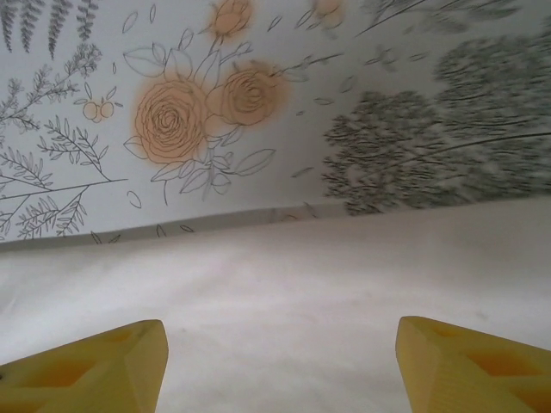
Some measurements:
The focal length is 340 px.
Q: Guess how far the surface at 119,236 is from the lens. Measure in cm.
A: 17.1 cm
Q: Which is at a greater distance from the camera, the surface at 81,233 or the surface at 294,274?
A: the surface at 81,233
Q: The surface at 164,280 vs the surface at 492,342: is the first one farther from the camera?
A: yes
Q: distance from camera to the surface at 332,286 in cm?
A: 14.4 cm
